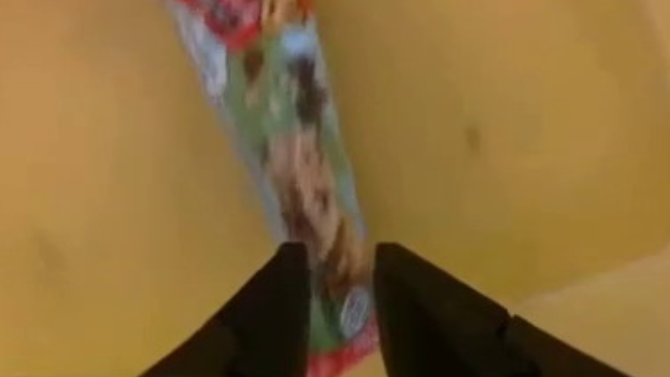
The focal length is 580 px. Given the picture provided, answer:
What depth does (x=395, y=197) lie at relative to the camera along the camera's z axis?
162 mm

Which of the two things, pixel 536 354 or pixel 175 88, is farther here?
pixel 175 88

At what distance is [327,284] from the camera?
0.13 m

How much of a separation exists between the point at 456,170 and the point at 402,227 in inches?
0.85

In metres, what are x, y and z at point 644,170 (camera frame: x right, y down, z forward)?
(0.080, -0.005, 0.158)

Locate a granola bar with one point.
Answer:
[254,45]

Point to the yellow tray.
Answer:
(552,54)

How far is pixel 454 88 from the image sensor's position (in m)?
0.15

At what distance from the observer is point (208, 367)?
0.06 meters

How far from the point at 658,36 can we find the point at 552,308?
3.06 inches

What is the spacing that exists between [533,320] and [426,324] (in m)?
0.10

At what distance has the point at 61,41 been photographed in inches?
5.98

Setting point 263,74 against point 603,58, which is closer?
point 263,74

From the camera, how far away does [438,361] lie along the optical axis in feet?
0.25

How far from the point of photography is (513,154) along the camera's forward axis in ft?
0.52

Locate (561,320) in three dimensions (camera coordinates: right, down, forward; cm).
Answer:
(6.5, 3.8, 17.3)

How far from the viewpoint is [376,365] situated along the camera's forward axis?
0.18 m

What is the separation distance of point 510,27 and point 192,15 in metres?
0.08
